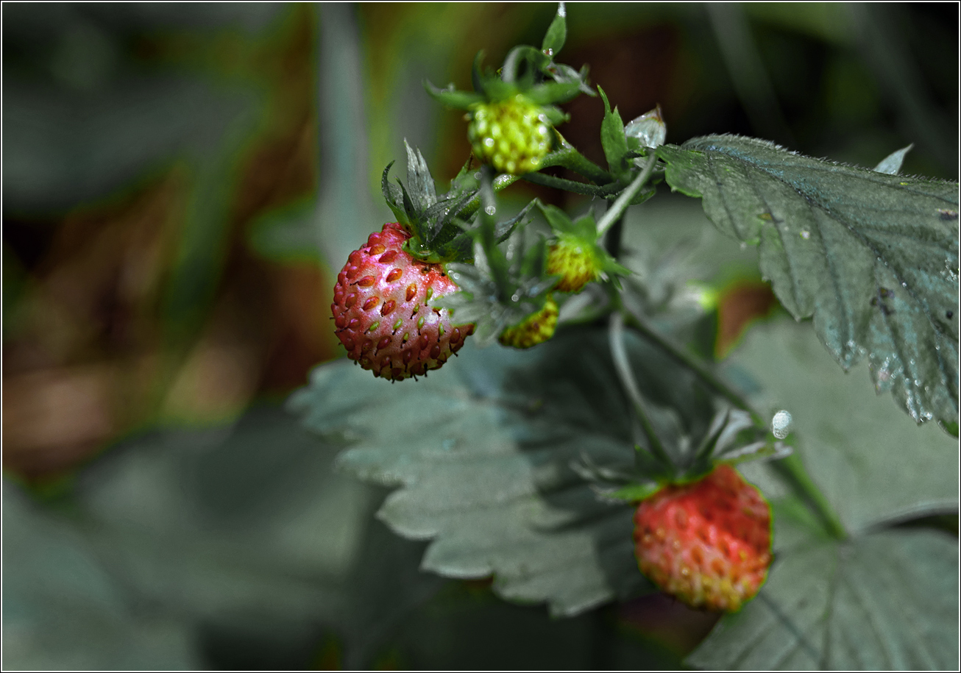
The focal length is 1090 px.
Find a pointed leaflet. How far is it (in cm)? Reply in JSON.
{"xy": [509, 459], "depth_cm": 11.1}
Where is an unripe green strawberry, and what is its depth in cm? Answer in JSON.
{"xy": [394, 309], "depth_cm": 8.4}
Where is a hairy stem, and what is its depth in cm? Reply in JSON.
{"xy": [741, 403], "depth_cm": 10.1}
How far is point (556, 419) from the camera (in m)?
0.113
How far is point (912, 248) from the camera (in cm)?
8.2
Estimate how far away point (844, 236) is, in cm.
8.3
